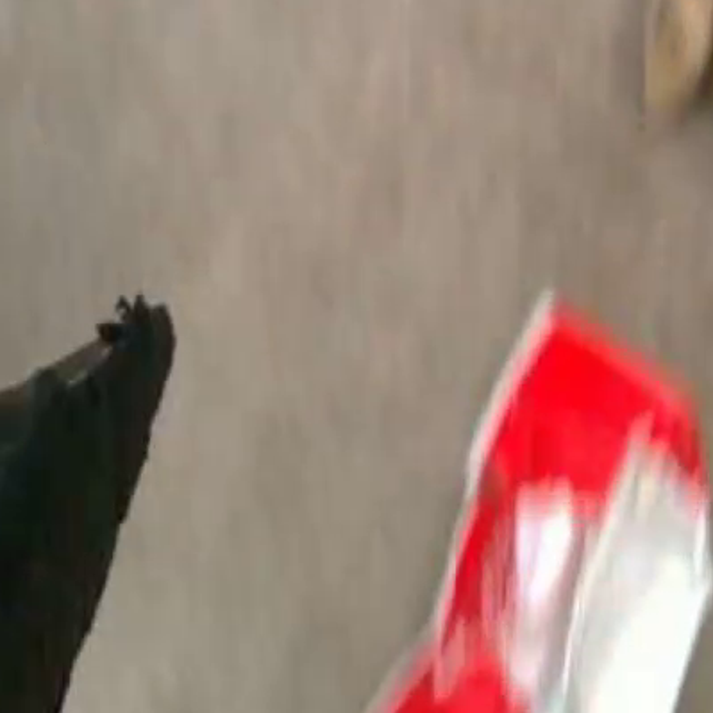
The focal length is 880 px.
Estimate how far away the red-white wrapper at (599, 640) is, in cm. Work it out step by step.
Actual span ≈ 9.0 cm
Opposite edges: (442, 579), (685, 674)
Span in the image = sqrt((685 - 442)^2 + (674 - 579)^2) = 261 px
Distance = focal length * actual span / span in the image = 880 * 9.0 / 261 = 30.3 cm
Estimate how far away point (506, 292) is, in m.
0.368
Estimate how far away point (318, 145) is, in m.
0.402
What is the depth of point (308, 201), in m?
0.392
